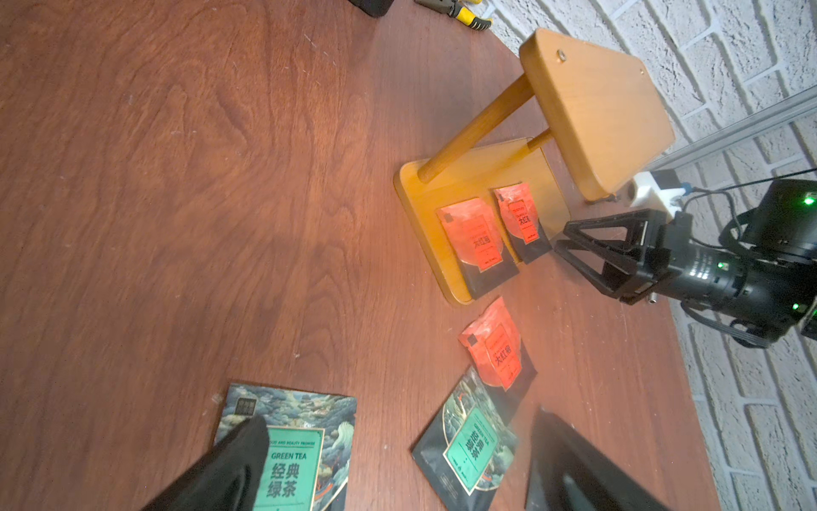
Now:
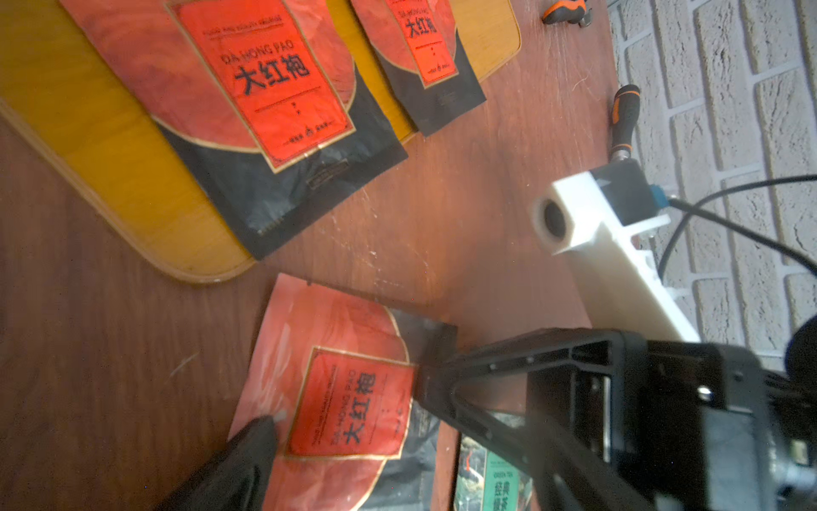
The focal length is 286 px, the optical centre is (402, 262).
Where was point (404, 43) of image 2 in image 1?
[520, 225]
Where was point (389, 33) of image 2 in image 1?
[514, 222]
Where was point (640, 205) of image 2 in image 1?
moved
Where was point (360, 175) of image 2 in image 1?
[504, 276]
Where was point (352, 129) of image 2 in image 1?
[503, 259]
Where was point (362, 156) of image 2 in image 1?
[505, 269]
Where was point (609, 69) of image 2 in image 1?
hidden
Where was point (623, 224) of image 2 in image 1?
moved
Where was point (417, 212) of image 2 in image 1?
[520, 297]
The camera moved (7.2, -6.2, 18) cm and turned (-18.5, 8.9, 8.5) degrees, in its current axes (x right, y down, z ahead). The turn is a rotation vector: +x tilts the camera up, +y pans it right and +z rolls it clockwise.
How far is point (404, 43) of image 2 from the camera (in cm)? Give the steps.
In image 1: (520, 225)
Lens distortion: small, but non-square pixels can throw off triangulation
Estimated depth ≈ 14.4 cm
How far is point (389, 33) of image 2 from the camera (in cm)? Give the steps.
In image 1: (514, 222)
Lens distortion: small, but non-square pixels can throw off triangulation
Estimated depth ≈ 13.9 cm
